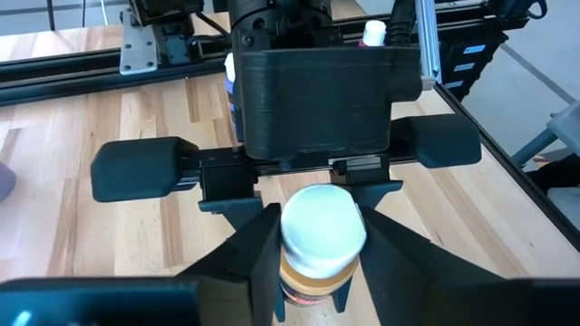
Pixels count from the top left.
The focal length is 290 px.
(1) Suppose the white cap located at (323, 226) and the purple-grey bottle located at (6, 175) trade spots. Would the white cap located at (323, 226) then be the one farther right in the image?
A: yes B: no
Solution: B
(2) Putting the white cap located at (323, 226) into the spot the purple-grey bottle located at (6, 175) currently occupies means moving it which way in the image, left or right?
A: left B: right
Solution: A
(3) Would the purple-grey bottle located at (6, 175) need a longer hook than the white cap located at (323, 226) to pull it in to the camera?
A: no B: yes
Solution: B
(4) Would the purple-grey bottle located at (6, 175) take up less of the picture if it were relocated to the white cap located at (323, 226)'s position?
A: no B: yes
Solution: A
